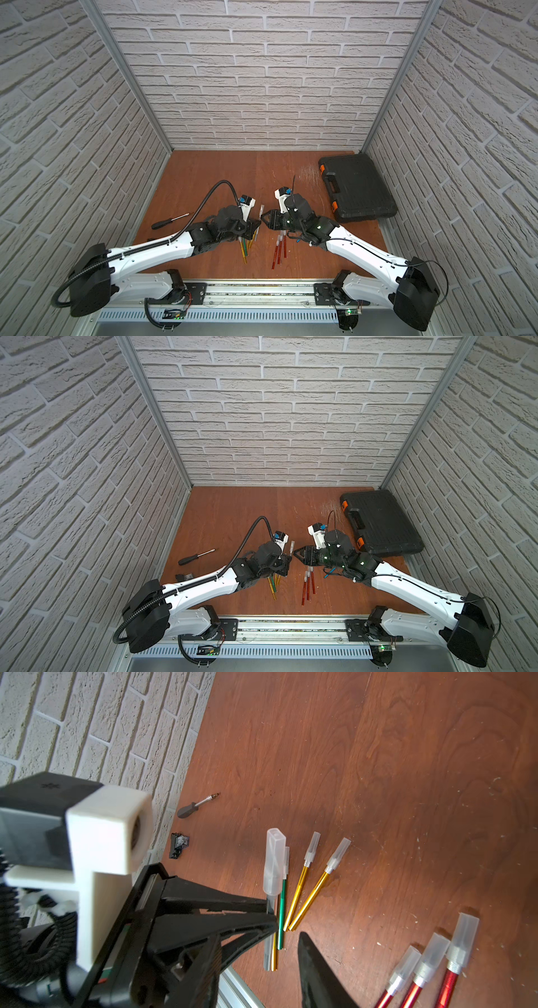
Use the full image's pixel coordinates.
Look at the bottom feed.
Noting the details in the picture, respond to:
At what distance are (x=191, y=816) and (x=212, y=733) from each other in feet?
0.76

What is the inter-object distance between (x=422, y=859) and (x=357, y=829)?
69mm

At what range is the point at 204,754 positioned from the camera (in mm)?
561

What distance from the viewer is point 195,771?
0.57 meters

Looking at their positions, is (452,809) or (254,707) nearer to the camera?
(452,809)

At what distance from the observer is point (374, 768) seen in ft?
0.78

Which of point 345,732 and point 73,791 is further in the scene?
point 345,732

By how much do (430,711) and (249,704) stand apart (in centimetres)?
36.7

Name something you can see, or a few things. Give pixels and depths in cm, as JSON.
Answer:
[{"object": "slim silver-handled carving knife", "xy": [267, 953], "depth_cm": 28.5}]

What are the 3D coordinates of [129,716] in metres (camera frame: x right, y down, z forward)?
(-0.364, -0.317, 0.530)

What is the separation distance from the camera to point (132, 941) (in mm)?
110

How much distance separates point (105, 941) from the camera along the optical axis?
0.11 m

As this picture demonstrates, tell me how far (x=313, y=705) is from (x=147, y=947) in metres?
0.38

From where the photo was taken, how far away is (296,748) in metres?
0.33

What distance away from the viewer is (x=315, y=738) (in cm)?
30.5

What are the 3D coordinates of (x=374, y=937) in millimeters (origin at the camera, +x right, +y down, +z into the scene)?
(125, 103, 206)

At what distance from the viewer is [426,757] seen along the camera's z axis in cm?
20.5
